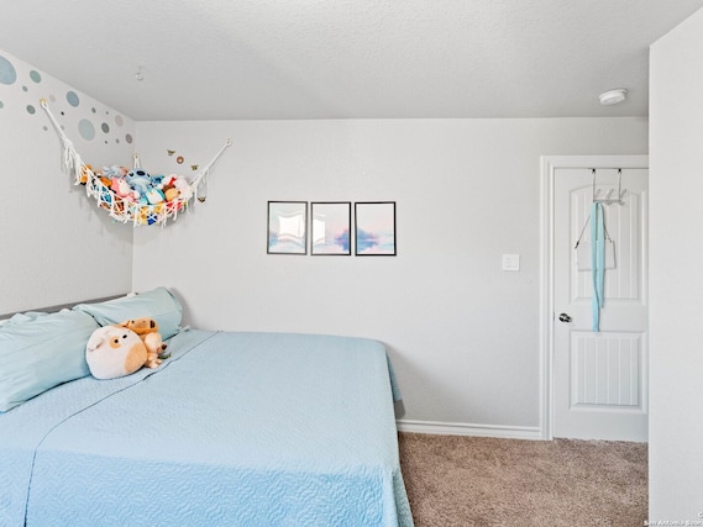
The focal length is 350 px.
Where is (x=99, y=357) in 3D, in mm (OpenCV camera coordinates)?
(-1231, 459, 1735)

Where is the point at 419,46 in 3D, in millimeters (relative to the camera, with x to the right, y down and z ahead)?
(331, -1053, 1703)

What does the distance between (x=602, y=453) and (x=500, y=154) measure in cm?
221

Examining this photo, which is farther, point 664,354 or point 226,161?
point 226,161

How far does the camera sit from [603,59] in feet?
5.92

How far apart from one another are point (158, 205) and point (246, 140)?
2.68 ft

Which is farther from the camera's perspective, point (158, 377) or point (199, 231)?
point (199, 231)

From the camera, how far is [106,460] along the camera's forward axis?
1.23m

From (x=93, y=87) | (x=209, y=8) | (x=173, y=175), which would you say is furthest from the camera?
(x=173, y=175)

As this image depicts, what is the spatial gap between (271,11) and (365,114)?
119 centimetres

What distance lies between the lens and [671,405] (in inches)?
60.0

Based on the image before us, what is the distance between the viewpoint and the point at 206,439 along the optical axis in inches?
50.3

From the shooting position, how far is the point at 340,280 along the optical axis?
108 inches

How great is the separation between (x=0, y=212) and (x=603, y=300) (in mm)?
3785

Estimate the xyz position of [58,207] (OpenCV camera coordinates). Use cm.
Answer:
(-180, -34, 219)

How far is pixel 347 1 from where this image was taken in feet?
4.62

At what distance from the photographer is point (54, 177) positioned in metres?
2.15

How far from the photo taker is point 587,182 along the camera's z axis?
8.37ft

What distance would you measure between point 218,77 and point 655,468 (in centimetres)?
302

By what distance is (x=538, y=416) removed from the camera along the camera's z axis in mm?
2611

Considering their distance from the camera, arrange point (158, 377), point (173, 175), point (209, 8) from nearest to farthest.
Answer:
1. point (209, 8)
2. point (158, 377)
3. point (173, 175)

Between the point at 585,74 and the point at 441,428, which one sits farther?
the point at 441,428

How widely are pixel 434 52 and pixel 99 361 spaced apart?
2.25 metres
